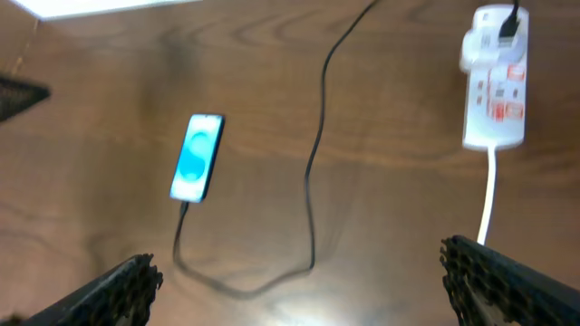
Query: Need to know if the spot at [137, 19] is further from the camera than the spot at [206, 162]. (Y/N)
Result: Y.
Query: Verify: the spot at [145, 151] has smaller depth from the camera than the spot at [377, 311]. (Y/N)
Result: N.
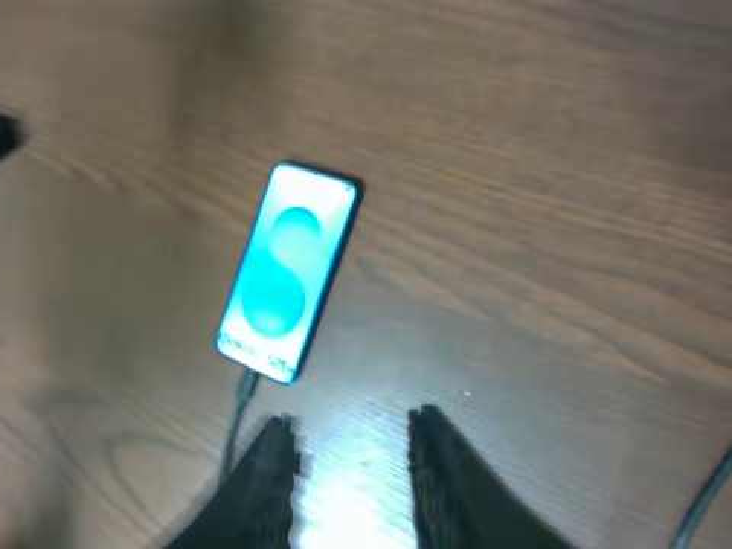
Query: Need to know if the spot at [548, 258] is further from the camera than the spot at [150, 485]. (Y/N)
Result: N.
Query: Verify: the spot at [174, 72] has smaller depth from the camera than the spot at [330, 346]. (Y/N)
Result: N.
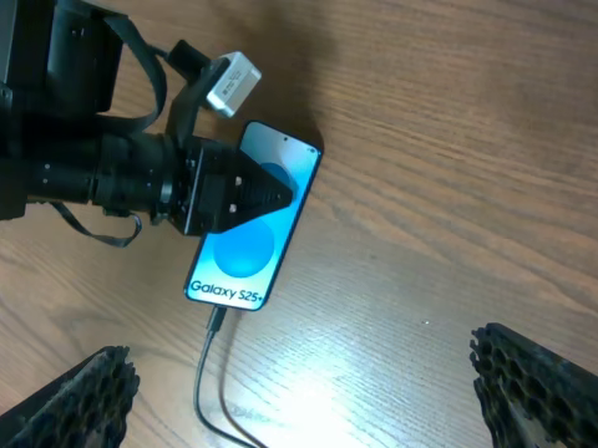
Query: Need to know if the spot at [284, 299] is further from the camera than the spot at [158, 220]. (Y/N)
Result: Y.
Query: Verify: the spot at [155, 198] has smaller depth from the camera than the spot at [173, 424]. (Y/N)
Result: Y.
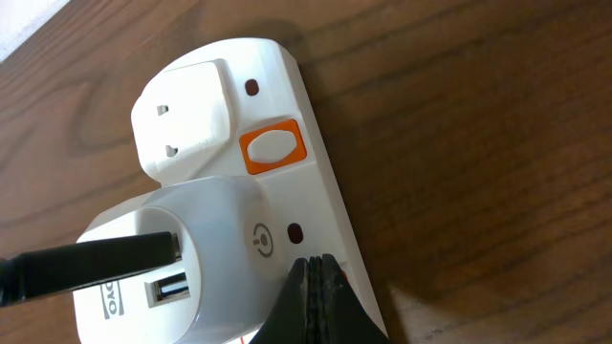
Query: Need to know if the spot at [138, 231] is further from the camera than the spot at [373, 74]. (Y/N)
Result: N.
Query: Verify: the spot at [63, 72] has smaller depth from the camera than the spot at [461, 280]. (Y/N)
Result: N.
